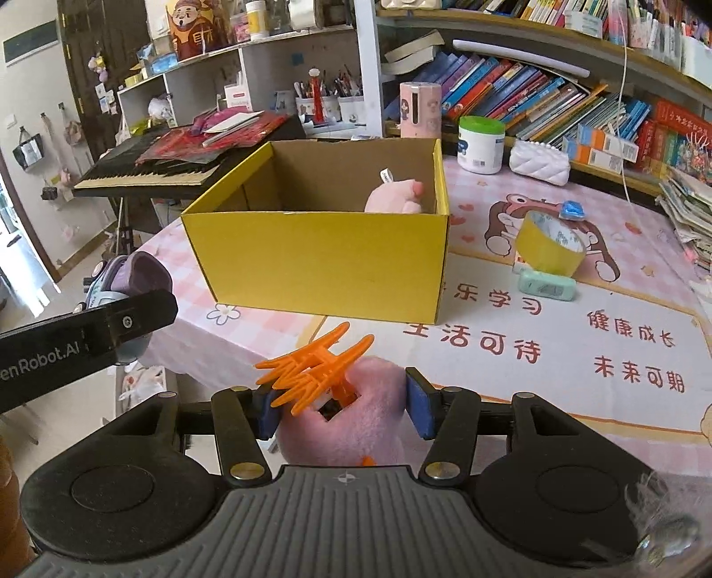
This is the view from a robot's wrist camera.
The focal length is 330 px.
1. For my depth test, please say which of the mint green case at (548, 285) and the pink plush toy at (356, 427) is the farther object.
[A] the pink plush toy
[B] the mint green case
[B] the mint green case
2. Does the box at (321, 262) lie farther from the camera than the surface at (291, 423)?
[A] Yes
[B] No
[A] Yes
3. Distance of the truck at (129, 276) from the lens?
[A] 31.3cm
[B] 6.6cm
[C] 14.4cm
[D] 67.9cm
[C] 14.4cm
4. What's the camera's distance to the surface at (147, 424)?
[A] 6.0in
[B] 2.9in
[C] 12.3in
[B] 2.9in
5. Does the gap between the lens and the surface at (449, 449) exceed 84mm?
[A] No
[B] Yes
[A] No
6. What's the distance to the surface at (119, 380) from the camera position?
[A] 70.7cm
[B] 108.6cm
[B] 108.6cm
